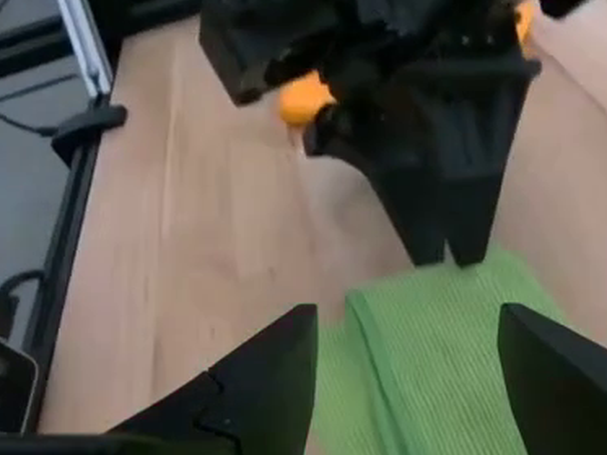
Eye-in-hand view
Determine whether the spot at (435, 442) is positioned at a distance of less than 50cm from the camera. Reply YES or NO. YES.
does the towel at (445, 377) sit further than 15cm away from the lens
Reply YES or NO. YES.
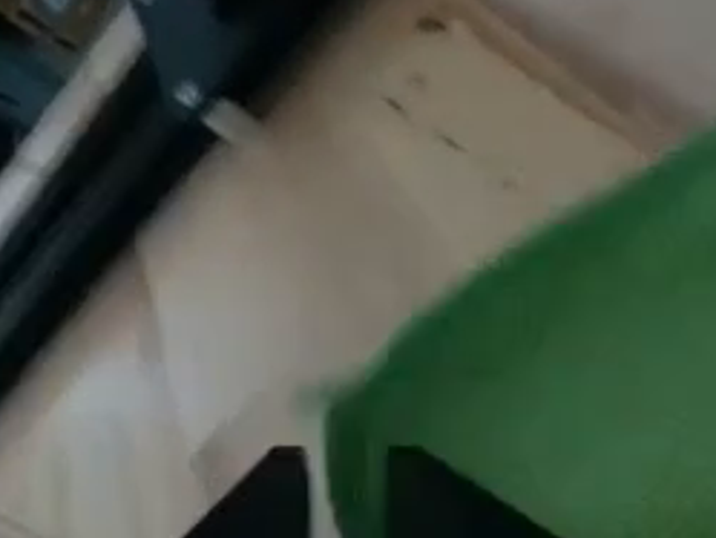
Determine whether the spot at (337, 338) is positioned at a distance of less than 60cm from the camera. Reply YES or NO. YES.
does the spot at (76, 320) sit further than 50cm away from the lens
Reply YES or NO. NO.
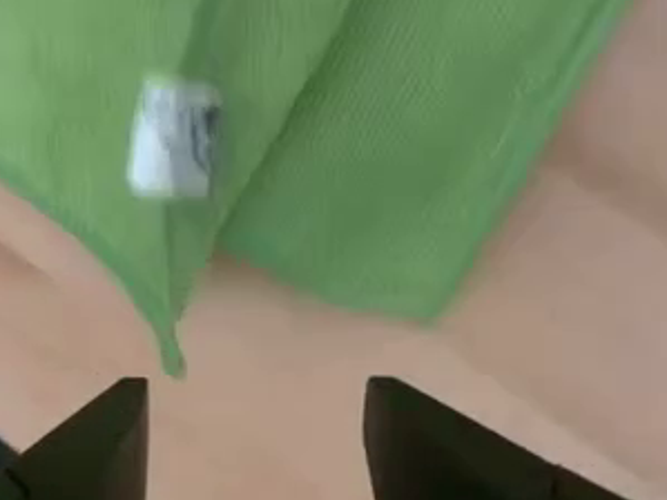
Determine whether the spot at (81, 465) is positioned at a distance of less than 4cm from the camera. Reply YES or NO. NO.
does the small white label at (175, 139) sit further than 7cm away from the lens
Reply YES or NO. YES.
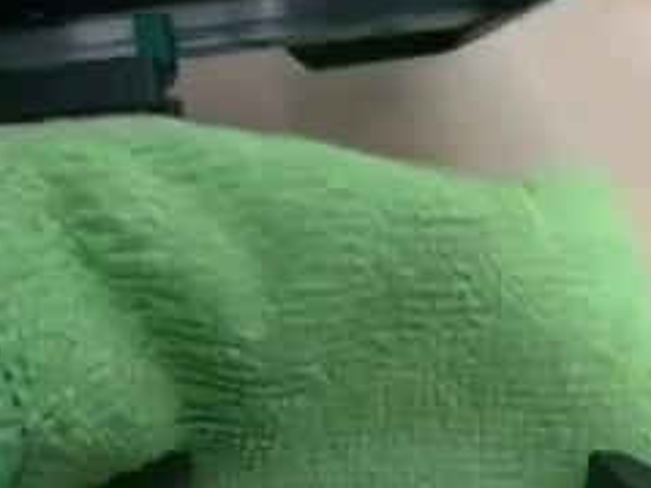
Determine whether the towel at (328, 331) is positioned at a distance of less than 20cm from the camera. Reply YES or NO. YES.
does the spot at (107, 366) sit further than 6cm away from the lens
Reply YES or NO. YES.
